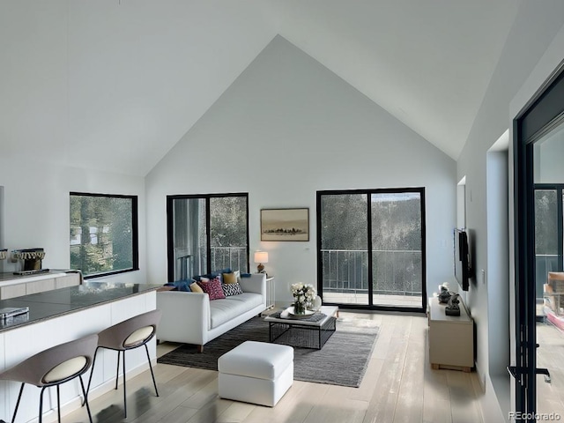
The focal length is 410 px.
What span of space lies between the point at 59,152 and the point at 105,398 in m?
4.16

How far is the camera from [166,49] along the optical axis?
18.6 ft

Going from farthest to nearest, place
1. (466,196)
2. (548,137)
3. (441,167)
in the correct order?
(441,167), (466,196), (548,137)

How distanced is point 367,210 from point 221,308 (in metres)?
3.07

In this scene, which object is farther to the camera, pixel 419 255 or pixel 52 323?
pixel 419 255

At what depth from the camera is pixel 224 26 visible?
5941 millimetres

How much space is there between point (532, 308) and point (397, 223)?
5112mm

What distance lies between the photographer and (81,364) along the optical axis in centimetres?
283

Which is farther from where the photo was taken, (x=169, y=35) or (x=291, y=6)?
(x=169, y=35)

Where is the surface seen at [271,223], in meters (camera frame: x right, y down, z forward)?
(-0.19, 0.22, 7.51)

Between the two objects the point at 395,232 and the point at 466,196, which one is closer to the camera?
the point at 466,196

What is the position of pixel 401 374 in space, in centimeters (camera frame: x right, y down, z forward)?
(123, 168, 419)

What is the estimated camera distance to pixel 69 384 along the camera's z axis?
3.35 metres

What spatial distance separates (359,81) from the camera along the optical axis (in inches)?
232

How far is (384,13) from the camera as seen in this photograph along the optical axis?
2.72 meters

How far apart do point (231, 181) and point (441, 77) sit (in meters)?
5.15

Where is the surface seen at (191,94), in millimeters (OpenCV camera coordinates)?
(-1577, -2039, 7117)

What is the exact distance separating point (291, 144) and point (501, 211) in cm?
473

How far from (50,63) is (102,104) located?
1.17 metres

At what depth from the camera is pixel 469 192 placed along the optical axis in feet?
14.5

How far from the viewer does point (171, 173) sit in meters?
8.29

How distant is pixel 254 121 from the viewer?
762 centimetres

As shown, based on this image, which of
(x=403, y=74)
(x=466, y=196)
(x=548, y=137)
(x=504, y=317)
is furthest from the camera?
(x=466, y=196)
